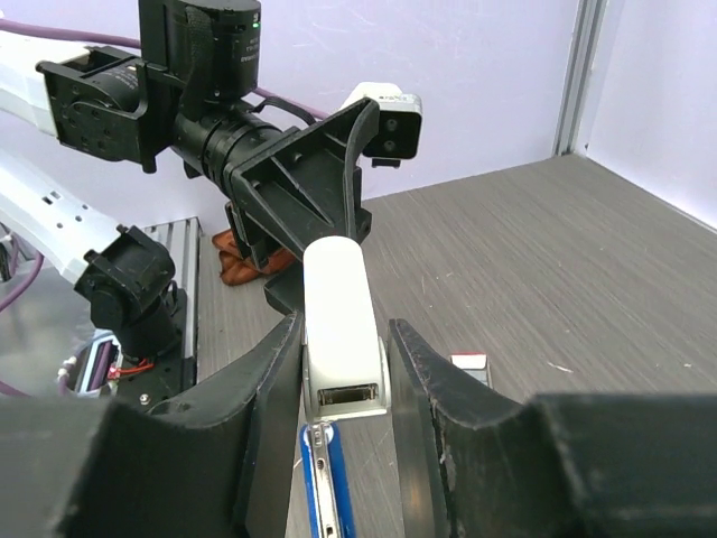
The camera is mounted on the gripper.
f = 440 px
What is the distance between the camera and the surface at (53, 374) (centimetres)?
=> About 51.4 centimetres.
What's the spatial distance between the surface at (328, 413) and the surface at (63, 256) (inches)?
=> ~15.6 inches
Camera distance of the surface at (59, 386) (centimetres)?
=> Its depth is about 49.3 centimetres.
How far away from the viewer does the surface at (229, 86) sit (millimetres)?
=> Around 275 millimetres.
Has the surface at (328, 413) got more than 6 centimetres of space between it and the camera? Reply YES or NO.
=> YES
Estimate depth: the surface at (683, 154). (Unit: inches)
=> Somewhere near 25.3 inches.
